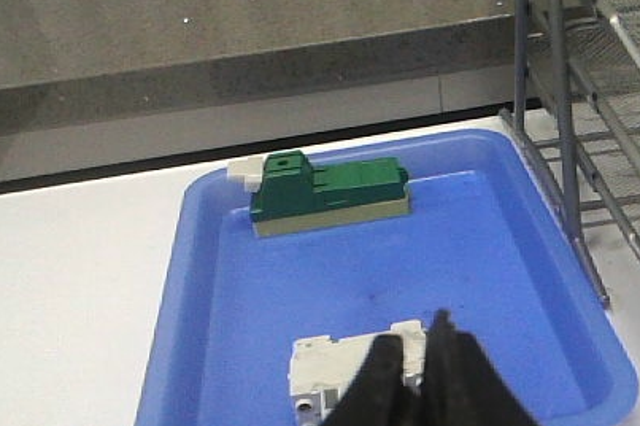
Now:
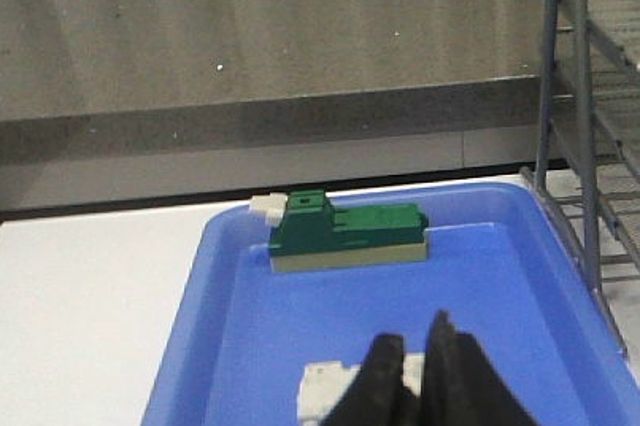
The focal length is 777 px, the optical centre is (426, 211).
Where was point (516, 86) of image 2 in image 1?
[492, 27]
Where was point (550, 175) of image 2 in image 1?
[528, 116]
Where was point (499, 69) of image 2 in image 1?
[473, 7]
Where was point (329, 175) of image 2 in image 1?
[306, 128]
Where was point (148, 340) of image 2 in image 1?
[138, 315]
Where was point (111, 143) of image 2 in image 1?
[82, 111]
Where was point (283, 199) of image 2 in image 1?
[261, 161]
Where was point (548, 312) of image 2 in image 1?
[531, 264]
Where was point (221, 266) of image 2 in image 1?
[204, 234]
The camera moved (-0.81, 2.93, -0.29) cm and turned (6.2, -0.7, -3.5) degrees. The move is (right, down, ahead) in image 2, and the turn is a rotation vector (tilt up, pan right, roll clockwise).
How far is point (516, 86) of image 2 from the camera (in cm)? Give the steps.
In image 1: (492, 27)
Lens distortion: small
With the camera's turn undone = (492, 27) rotated by (-6.2, 0.7, 3.5) degrees = (509, 118)
Disparity in y = 118 - 86 = 32 px
Pixels from centre = 118 - 211 = -93 px
Depth = (focal length · move down - pixels from centre · move ahead) / disparity = (777 · 2.93 - (-93) · (-0.29)) / 32 = (2276.61 - 26.97) / 32 = 2249.64 / 32 = 70.3 cm
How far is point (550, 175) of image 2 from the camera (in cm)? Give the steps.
In image 1: (528, 116)
Lens distortion: small
With the camera's turn undone = (528, 116) rotated by (-6.2, 0.7, 3.5) degrees = (540, 207)
Disparity in y = 207 - 175 = 32 px
Pixels from centre = 207 - 211 = -4 px
Depth = (focal length · move down - pixels from centre · move ahead) / disparity = (777 · 2.93 - (-4) · (-0.29)) / 32 = (2276.61 - 1.16) / 32 = 2275.45 / 32 = 71.1 cm
